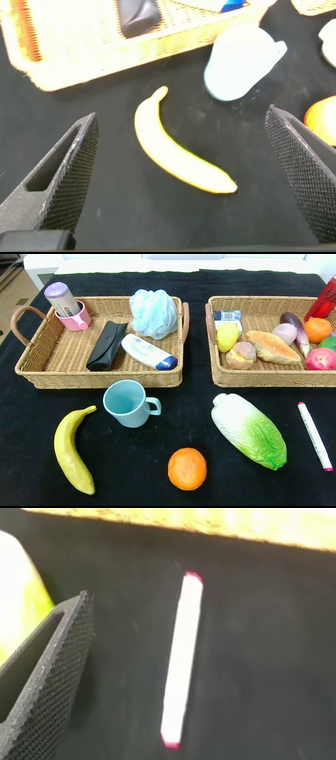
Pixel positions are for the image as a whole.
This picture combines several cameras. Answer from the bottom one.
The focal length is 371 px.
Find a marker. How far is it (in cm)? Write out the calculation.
Pixel: (182, 656)
Endpoints: (168, 747), (194, 572)
Size in pixels = sqrt((194 - 168)**2 + (747 - 572)**2) = 177 px
Real size ~ 16.0 cm
Depth = focal length * real size / size in pixels = 371 * 16.0 / 177 = 33.5 cm
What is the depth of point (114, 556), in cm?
36.6
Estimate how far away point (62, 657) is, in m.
0.100
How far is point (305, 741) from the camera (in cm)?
31.4
